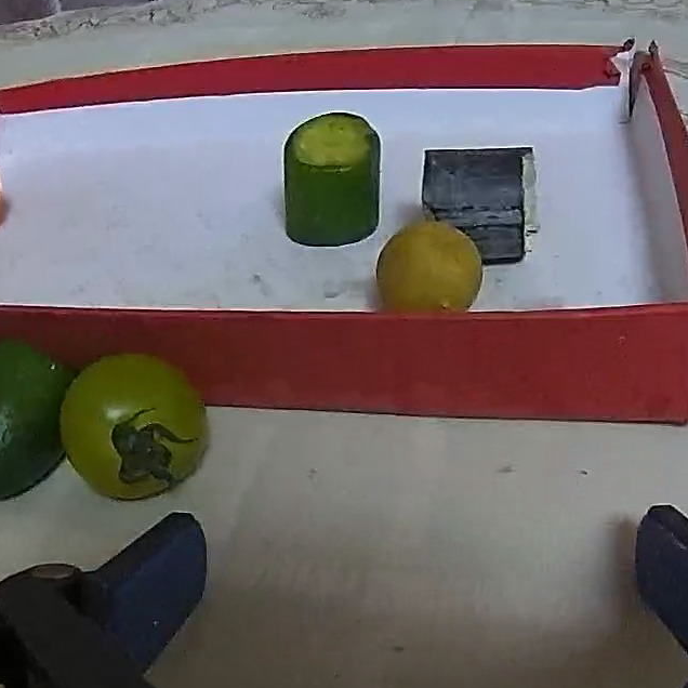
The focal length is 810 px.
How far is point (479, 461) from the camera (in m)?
0.186
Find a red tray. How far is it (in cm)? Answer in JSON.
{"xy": [624, 356], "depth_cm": 17.8}
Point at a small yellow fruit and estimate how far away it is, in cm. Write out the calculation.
Pixel: (432, 268)
Opposite edges: (376, 265), (481, 265)
Apparent size = 481 - 376 = 105 px
True size: about 2.8 cm
Depth = focal length * true size / apparent size = 810 * 2.8 / 105 = 21.6 cm
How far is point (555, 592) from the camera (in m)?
0.155
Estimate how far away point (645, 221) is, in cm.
26.3
